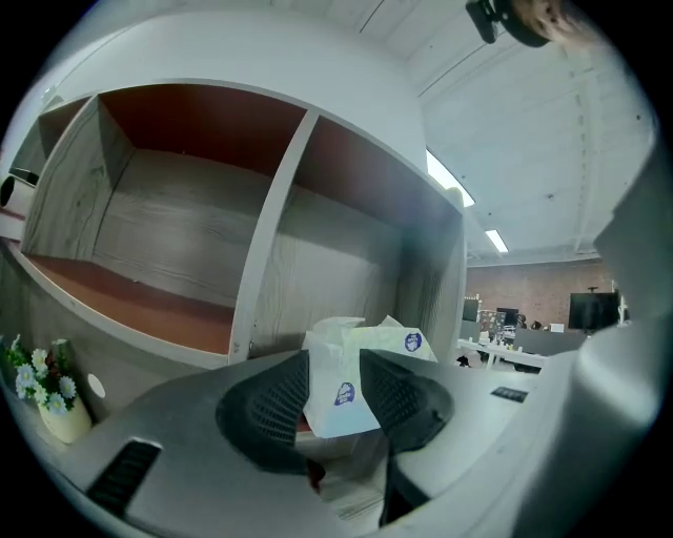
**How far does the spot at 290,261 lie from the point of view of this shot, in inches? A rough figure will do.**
About 9 in from the camera.

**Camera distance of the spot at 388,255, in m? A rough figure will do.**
0.31 m or so.

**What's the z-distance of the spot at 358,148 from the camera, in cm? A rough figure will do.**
The camera is 15 cm from the spot at 358,148.

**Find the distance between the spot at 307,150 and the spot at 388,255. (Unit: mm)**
231 mm

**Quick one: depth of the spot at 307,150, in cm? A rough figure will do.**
16 cm, roughly.

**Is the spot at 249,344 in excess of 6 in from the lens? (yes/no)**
no

